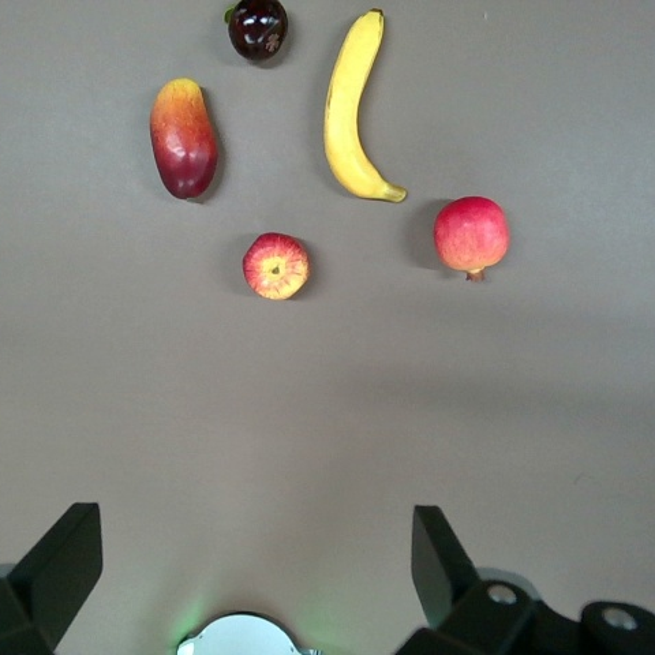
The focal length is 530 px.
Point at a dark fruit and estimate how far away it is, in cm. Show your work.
Pixel: (255, 21)
Endpoints: (228, 30), (287, 30)
Span in the image = 287 - 228 = 59 px
True span ≈ 5.9 cm
Depth = focal length · true span / span in the image = 530 · 5.9 / 59 = 53.0 cm
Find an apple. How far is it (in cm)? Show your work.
Pixel: (277, 259)
Endpoints: (252, 289), (299, 242)
Span in the image = √((299 - 252)² + (289 - 242)²) = 66 px
True span ≈ 7.1 cm
Depth = focal length · true span / span in the image = 530 · 7.1 / 66 = 57.0 cm
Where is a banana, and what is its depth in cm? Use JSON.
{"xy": [354, 169], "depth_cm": 55.6}
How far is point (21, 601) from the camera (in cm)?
11.0
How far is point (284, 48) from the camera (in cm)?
56.7
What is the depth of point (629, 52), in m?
0.542
